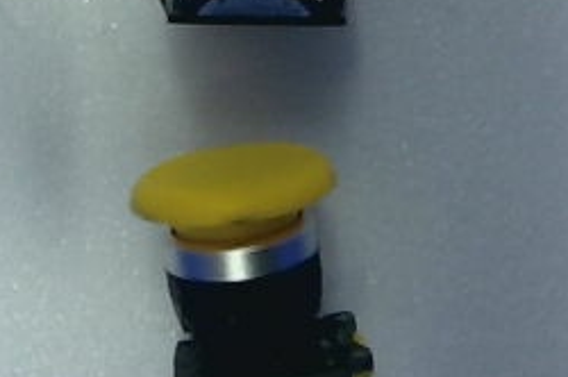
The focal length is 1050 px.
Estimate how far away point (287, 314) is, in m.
0.192
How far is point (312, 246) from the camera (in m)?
0.196
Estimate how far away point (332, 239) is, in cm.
22.0
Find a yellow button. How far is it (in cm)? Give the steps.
Position in the image: (223, 196)
Edge pixels: (132, 208), (335, 182)
Span in the image = sqrt((335 - 132)^2 + (208 - 182)^2) = 205 px
Actual span: about 4.0 cm
Depth = focal length * actual span / span in the image = 1050 * 4.0 / 205 = 20.5 cm
